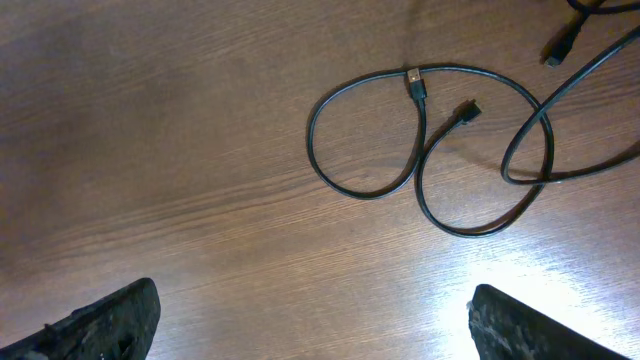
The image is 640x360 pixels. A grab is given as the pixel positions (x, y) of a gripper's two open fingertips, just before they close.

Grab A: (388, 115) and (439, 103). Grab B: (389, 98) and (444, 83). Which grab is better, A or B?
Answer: B

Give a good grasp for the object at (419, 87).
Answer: [[398, 90], [432, 82]]

